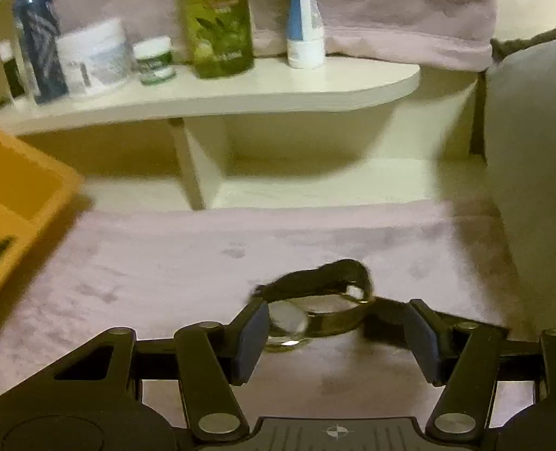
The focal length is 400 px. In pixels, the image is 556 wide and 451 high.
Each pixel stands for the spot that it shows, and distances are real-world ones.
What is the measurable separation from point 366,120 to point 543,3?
0.648ft

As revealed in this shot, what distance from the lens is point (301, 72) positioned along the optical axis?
266 millimetres

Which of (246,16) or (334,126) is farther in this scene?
(334,126)

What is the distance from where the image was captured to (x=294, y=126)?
35.1 cm

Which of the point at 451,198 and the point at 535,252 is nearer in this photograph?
the point at 535,252

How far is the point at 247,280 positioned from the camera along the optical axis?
25.2 centimetres

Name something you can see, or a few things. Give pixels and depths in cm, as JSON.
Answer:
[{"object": "wristwatch", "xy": [316, 307], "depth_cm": 21.9}, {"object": "pink cloth", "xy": [176, 270], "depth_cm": 26.6}, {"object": "cream shelf", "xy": [230, 87], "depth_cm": 26.1}]

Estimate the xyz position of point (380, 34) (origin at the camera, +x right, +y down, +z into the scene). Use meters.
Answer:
(0.073, -0.143, 0.267)

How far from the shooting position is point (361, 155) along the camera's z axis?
35.5 centimetres

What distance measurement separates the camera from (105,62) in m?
0.284

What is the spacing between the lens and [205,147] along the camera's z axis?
12.22 inches

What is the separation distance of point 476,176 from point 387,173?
78mm

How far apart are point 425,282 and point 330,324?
0.066m

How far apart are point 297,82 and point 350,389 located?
0.188 m

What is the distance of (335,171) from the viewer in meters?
0.345

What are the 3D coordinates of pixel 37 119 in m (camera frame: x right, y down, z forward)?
(-0.214, -0.087, 0.295)

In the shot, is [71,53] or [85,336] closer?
[85,336]

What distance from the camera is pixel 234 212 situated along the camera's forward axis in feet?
1.005
